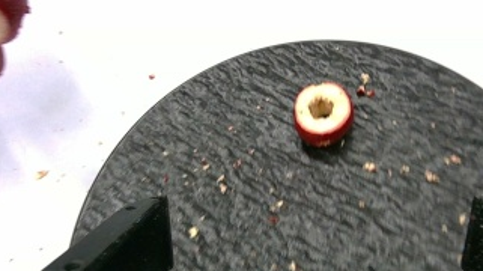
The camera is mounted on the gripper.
* **true width of the red-skinned slice at [324, 107]:** 2.7cm
* **the red-skinned slice at [324, 107] depth (from camera):** 15.5cm
